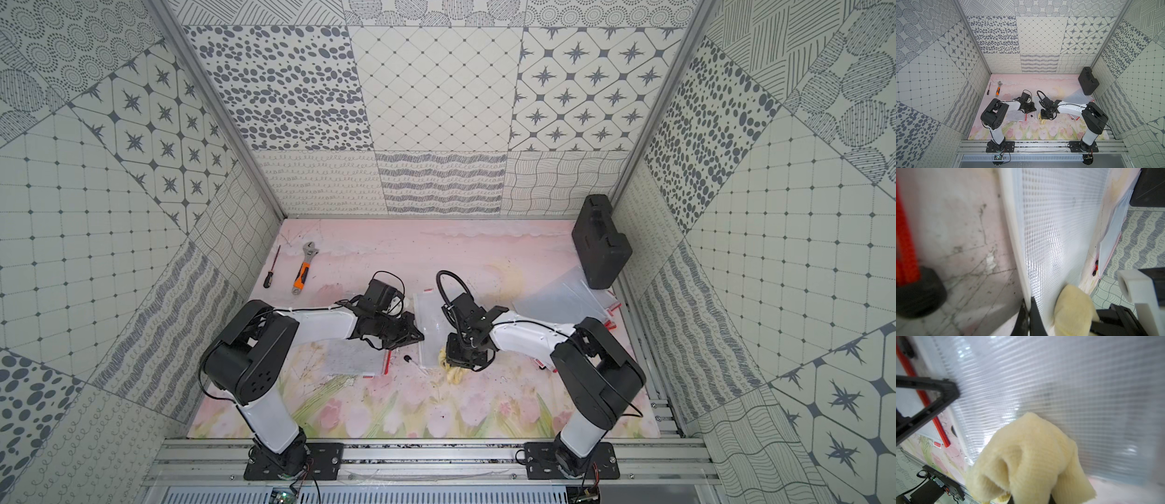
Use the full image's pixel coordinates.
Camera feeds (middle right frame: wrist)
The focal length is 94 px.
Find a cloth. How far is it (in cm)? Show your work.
Location: (1072, 307)
Edge pixels: (1054, 310), (1095, 310)
Size in pixels = 1095 − 1054 = 41 px
True size ≈ 6.1 cm
Distance from the camera = focal length × true size ÷ size in pixels = 94 × 6.1 ÷ 41 = 14.0 cm
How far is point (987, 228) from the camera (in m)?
0.048
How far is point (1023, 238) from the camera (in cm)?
6.5
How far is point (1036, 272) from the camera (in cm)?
8.7
